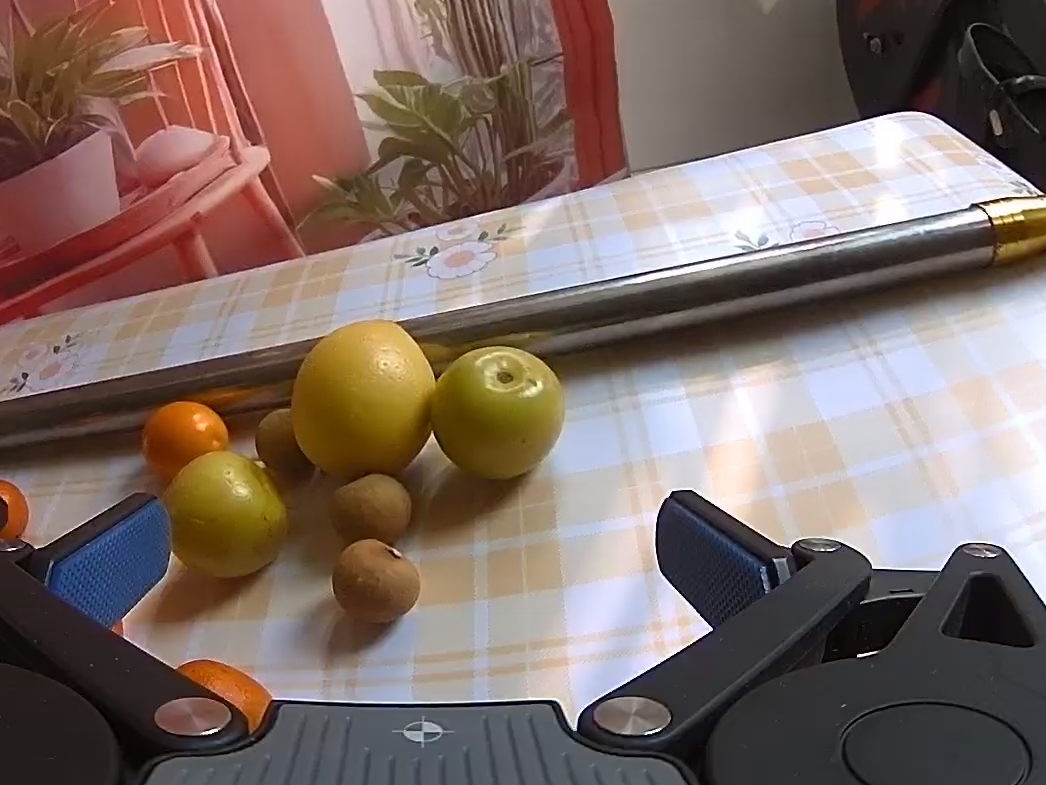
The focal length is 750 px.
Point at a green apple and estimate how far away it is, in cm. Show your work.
Position in the image: (495, 402)
Endpoints: (431, 413), (563, 413)
Size in pixels = 563 - 431 = 132 px
True size: about 4.6 cm
Depth = focal length * true size / size in pixels = 750 * 4.6 / 132 = 26.1 cm
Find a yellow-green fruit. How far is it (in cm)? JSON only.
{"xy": [228, 515], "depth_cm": 24.5}
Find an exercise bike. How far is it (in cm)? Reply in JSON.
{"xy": [945, 23], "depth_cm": 74.1}
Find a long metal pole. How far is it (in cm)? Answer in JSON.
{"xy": [1006, 231], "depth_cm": 25.4}
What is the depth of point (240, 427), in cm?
33.2
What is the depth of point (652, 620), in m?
0.206
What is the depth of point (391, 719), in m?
0.055
